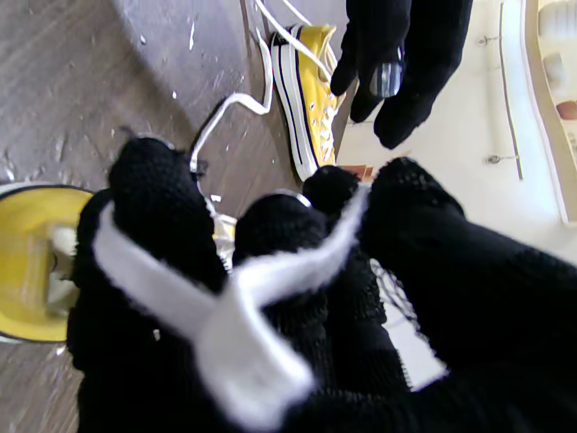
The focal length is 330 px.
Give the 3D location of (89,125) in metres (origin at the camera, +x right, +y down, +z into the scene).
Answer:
(-0.108, -0.050, 0.168)

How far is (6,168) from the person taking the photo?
0.127 m

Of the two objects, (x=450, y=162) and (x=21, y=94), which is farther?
(x=450, y=162)

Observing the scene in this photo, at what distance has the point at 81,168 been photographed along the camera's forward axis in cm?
16.3

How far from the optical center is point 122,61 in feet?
0.625

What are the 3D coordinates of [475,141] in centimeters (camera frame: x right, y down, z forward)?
(32.9, -13.2, 62.2)

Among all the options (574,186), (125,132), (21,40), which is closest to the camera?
(21,40)

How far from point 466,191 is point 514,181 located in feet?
0.225

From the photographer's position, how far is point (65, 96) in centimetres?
15.4

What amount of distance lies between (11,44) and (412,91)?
7.53 inches

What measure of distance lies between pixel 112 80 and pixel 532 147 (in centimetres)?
64.5

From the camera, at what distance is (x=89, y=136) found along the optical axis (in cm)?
16.8

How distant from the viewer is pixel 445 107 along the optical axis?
67.6 cm

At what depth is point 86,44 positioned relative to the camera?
0.541 ft

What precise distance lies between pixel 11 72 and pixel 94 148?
5.1 centimetres

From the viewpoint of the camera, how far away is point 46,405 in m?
0.145

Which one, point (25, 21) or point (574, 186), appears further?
point (574, 186)
